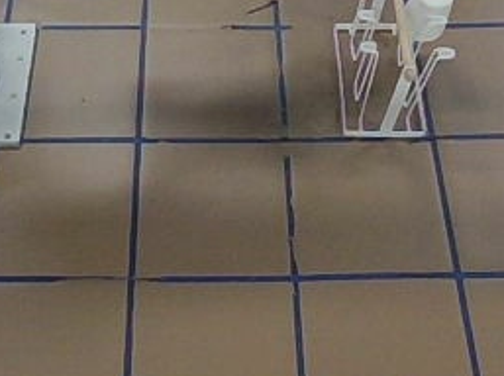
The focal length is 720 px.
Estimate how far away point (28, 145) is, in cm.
117.7
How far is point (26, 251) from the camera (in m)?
1.085
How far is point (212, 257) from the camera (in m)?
1.079
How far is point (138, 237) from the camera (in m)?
1.093
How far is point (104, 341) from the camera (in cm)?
101.6
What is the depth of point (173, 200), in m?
1.127
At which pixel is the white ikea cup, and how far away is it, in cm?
(430, 6), 111.6 cm
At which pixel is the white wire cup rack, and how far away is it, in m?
(383, 77), 1.230 m
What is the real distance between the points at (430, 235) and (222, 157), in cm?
34.2
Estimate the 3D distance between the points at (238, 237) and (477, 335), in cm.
36.5
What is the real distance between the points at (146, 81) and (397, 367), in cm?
61.3
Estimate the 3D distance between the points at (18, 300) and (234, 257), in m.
0.321
